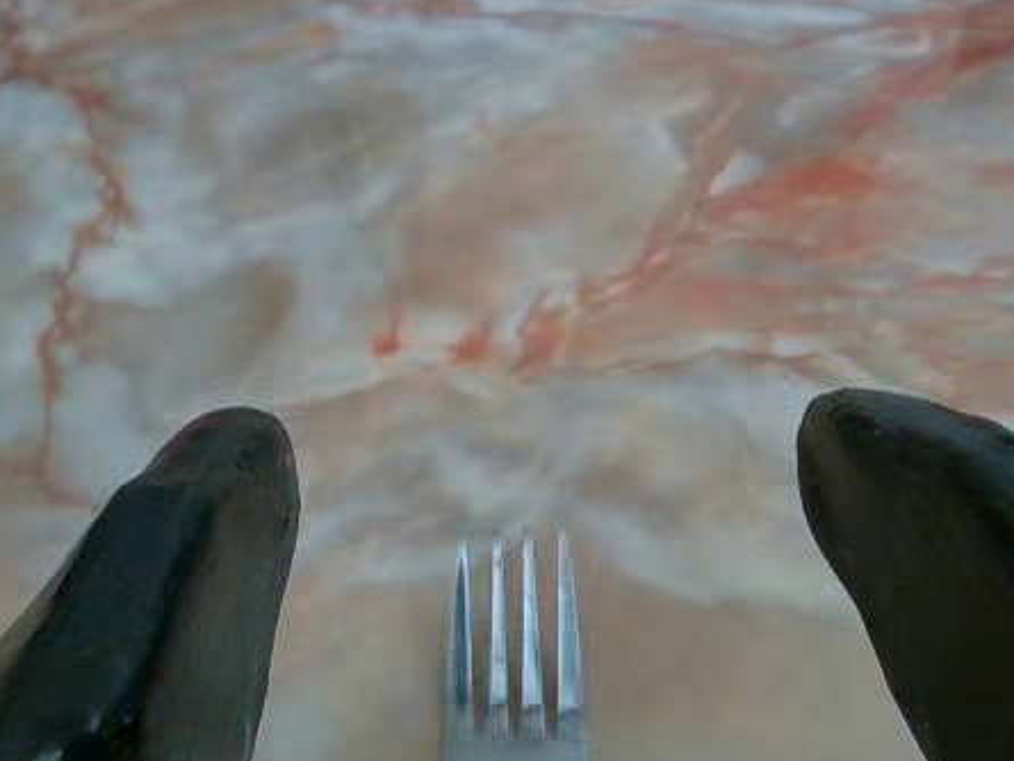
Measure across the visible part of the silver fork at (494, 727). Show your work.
Real size ≈ 2.3 cm
Endpoints: (445, 727), (584, 727)
Size in pixels = 584 − 445 = 139 px
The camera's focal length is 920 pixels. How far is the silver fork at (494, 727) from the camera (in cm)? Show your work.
Distance from the camera = focal length × real size ÷ size in pixels = 920 × 2.3 ÷ 139 = 15.2 cm
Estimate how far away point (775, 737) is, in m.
0.146
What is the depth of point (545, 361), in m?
0.229
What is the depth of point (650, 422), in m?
0.207
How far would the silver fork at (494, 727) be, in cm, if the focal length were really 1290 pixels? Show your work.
Distance from the camera = focal length × real size ÷ size in pixels = 1290 × 2.3 ÷ 139 = 21.3 cm
